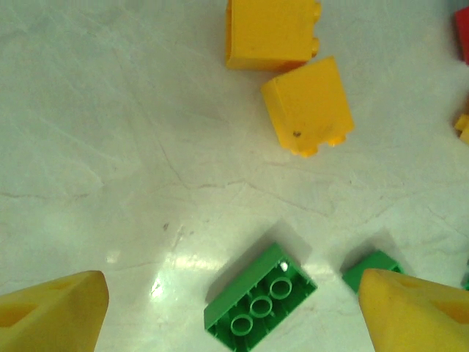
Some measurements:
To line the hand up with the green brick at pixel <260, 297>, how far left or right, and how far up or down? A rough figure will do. 2 centimeters to the right and 6 centimeters down, then it's aligned.
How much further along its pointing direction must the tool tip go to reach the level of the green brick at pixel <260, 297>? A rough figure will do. 5 centimeters.
